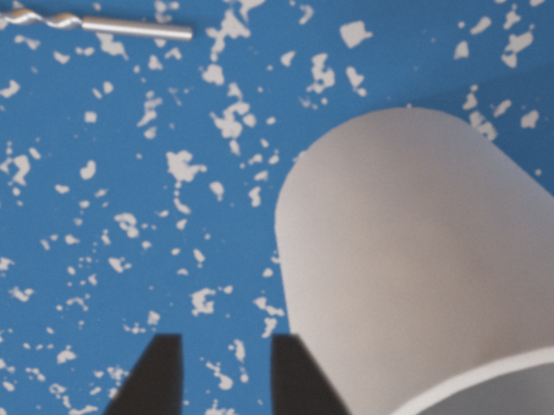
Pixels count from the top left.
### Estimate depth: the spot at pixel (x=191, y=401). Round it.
25 centimetres.

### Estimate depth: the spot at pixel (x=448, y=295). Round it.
11 centimetres.

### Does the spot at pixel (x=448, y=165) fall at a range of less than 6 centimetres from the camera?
No.

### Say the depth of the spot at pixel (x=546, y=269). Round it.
11 centimetres.

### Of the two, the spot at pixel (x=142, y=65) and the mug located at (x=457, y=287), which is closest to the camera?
The mug located at (x=457, y=287).

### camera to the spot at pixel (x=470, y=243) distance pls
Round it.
12 centimetres.

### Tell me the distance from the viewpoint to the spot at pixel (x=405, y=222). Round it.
13 centimetres.

